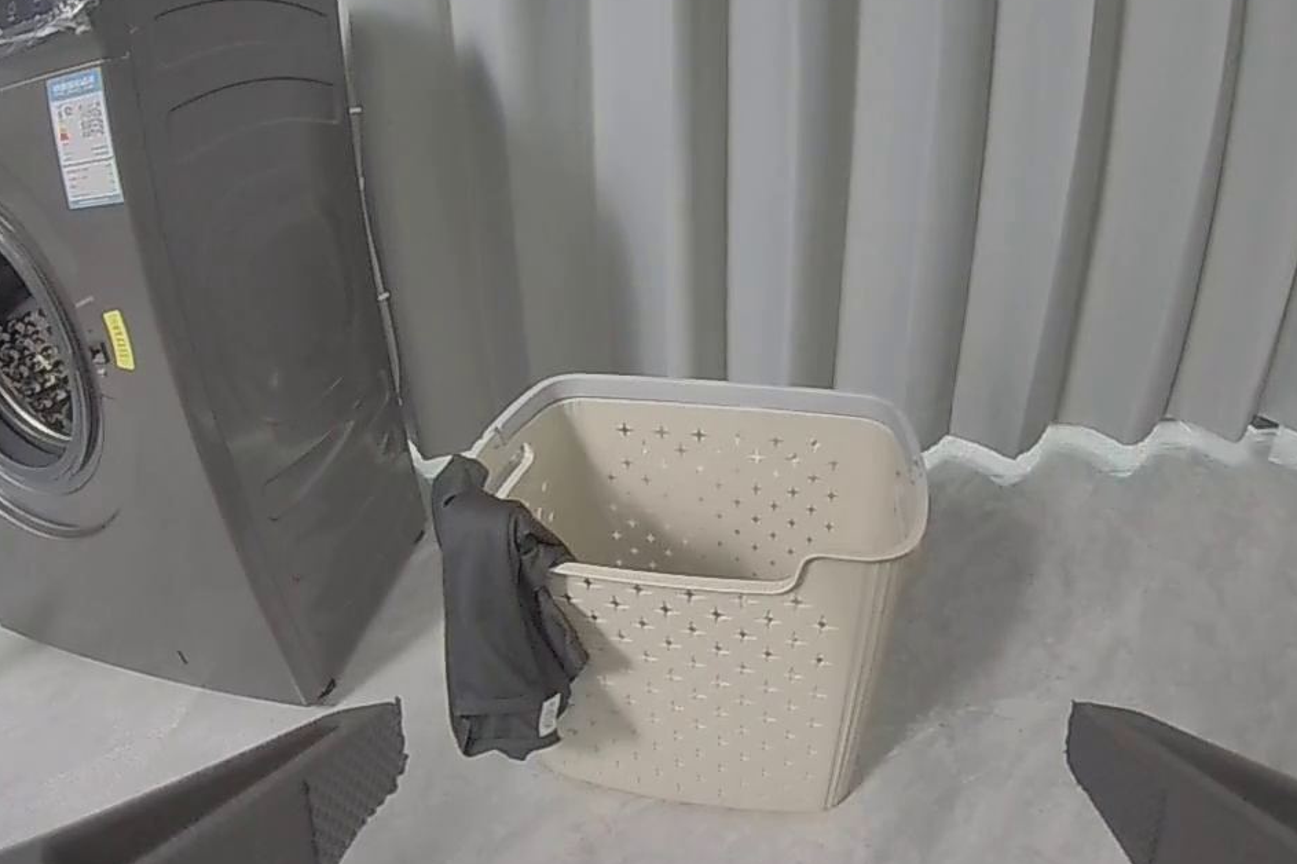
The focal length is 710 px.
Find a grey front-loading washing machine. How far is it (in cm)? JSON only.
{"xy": [138, 288], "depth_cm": 50.5}
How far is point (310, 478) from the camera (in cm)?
74.6
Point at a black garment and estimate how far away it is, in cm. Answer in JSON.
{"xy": [502, 601], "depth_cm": 50.4}
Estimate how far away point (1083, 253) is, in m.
1.106
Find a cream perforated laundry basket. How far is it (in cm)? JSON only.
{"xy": [731, 593], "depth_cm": 51.9}
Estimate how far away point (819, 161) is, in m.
1.020
